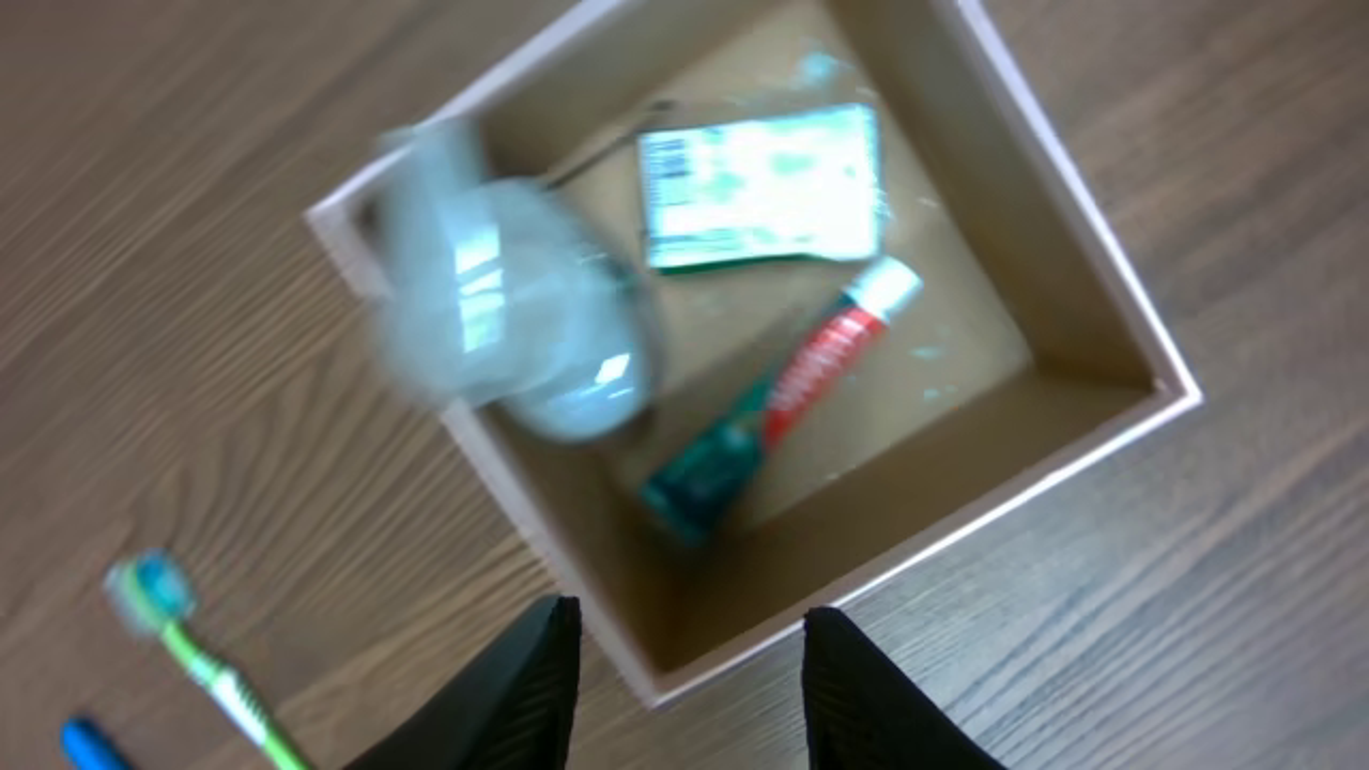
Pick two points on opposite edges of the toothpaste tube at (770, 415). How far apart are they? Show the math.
Real size ~ 15.0 cm
Edges: (665, 521), (915, 271)
Apparent size = sqrt((915 - 665)**2 + (521 - 271)**2) = 354 px
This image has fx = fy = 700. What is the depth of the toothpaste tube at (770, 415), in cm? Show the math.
Distance = focal length * real size / apparent size = 700 * 15.0 / 354 = 29.7 cm
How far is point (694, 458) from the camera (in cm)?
29.6
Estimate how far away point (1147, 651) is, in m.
0.309
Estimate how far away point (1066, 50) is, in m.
0.277
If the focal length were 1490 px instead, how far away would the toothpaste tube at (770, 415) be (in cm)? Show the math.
Distance = focal length * real size / apparent size = 1490 * 15.0 / 354 = 63.1 cm
